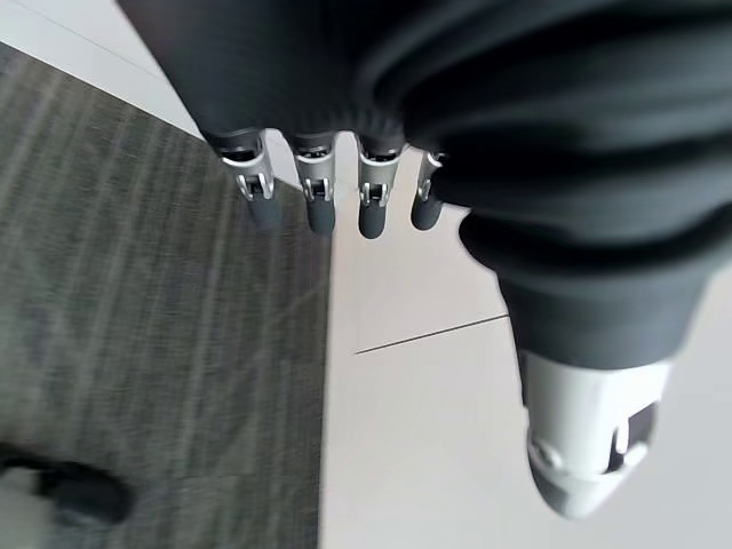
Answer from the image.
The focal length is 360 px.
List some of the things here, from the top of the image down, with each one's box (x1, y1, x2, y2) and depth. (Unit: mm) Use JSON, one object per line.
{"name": "black and gray object", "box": [220, 132, 281, 230], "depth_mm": 123}
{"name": "black and gray object", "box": [287, 133, 335, 236], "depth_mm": 139}
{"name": "black and gray object", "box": [358, 137, 403, 239], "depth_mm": 134}
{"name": "black and gray object", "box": [411, 152, 444, 231], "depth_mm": 143}
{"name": "black and gray object", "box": [0, 444, 134, 549], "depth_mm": 421}

